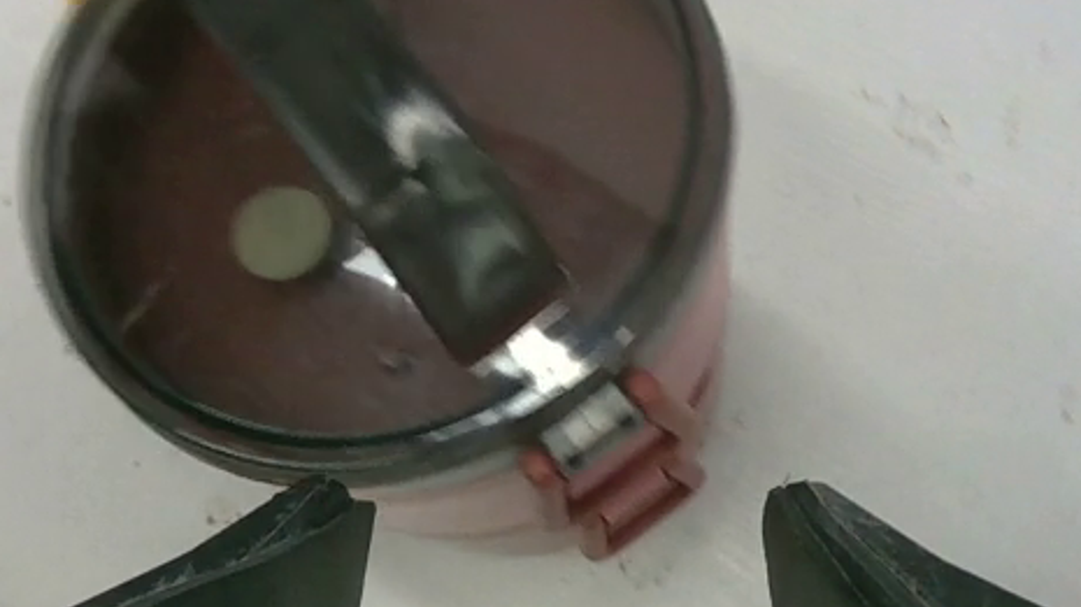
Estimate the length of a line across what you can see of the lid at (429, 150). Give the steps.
True size: about 13.9 cm
Edges: (38, 150), (724, 150)
Size in the image = 724 - 38 = 686 px
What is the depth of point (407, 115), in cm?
16.2
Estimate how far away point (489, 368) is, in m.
0.177
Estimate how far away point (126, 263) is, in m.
0.204
